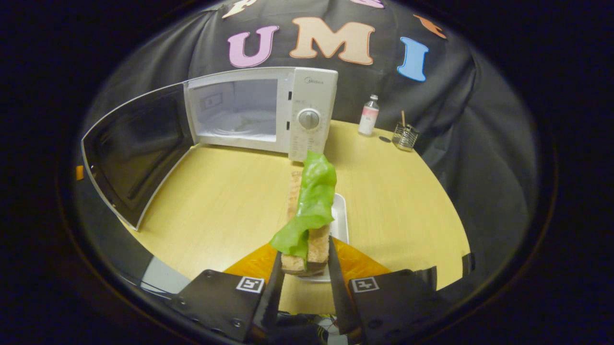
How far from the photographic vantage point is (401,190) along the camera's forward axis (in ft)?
1.130

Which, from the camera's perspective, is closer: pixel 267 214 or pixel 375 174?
pixel 267 214

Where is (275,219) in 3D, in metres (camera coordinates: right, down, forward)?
(-0.057, 0.087, 0.255)

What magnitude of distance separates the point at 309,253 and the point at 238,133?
0.401m

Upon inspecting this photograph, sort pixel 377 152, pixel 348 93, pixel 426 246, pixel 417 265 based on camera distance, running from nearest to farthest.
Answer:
1. pixel 417 265
2. pixel 426 246
3. pixel 377 152
4. pixel 348 93

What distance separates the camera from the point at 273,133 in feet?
1.338

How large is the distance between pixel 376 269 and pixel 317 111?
293mm

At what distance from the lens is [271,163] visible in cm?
37.7

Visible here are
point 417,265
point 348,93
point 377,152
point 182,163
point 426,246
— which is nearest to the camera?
point 417,265

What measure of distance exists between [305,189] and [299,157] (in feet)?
0.810

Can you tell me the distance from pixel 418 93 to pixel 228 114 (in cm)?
80.2

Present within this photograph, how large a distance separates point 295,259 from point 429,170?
58.5 cm

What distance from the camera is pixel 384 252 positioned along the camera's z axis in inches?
8.34

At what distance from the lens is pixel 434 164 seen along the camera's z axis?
687 millimetres

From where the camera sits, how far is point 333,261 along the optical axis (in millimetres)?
96

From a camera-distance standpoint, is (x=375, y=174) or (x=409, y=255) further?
(x=375, y=174)

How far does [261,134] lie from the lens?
401mm

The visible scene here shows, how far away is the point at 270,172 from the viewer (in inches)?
13.88

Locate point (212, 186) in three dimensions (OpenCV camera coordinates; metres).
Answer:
(-0.212, 0.026, 0.292)

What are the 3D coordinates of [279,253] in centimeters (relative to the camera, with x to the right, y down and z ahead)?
(-2.2, 7.0, 10.5)

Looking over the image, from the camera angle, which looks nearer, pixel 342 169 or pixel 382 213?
pixel 382 213

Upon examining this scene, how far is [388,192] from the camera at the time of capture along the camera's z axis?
1.094 feet

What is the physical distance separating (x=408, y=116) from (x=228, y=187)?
2.649 feet
